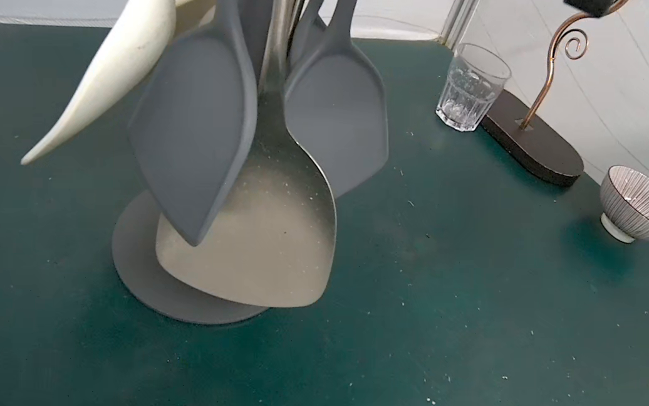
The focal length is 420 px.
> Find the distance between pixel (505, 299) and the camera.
15.0in
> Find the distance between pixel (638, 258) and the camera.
19.0in
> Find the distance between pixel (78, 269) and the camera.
12.1in
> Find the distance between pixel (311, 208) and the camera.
9.3in
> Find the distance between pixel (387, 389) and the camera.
11.7in
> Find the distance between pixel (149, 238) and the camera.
13.1in
